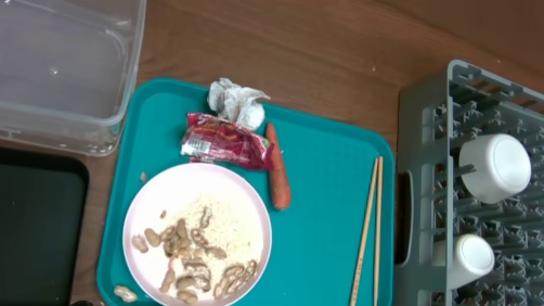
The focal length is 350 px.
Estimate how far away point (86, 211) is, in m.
0.42
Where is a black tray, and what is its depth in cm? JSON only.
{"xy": [2, 195], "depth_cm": 39.3}
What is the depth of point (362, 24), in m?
0.63
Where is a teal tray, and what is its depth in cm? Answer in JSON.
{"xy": [301, 292], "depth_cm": 49.8}
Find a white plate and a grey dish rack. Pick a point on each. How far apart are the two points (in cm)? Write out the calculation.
White plate: at (193, 179), depth: about 45.6 cm
Grey dish rack: at (542, 297), depth: about 64.3 cm
Difference across the image: about 63.9 cm
Depth difference = 64.3 - 45.6 = 18.7 cm
Distance = sqrt(difference across the image^2 + depth difference^2) = sqrt(63.9^2 + 18.7^2) = 66.6 cm
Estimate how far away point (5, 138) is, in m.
0.40
